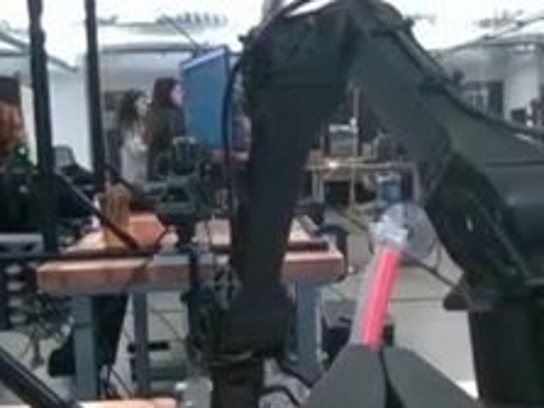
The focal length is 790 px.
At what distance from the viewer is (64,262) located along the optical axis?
6.728ft

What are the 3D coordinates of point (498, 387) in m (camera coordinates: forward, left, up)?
(0.406, -0.120, -0.097)

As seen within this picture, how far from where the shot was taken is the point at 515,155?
0.448m

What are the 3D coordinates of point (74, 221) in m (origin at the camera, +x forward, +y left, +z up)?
(2.445, 0.600, -0.055)

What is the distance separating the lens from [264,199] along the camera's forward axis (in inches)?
25.59

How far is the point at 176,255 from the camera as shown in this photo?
2.111 metres

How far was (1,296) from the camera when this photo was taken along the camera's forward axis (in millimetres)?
2149

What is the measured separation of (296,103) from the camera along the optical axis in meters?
0.594

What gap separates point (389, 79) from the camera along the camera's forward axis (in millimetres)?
508

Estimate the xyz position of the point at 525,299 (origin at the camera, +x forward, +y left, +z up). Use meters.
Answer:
(0.395, -0.130, -0.049)

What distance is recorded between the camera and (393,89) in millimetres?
505

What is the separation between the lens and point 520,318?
0.396 meters
